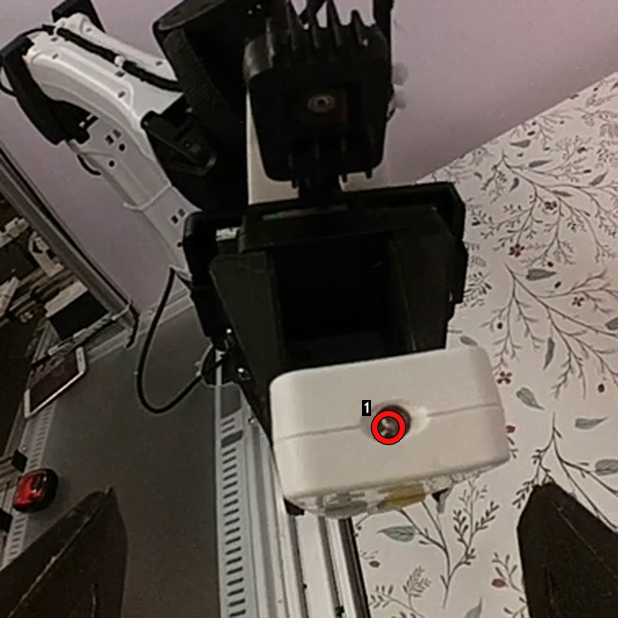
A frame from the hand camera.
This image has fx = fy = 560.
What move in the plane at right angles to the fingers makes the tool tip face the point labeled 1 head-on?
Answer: 0.010 meters to the right, then 0.027 meters up.
